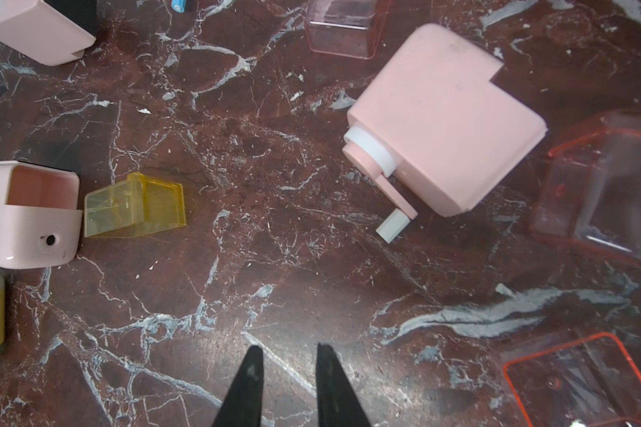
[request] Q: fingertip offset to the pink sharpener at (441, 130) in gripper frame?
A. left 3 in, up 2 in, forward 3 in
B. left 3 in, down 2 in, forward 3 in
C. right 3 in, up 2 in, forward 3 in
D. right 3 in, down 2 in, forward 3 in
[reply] C
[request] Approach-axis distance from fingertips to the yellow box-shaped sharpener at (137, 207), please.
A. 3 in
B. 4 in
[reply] B
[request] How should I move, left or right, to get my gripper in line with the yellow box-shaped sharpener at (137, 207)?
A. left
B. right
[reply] A
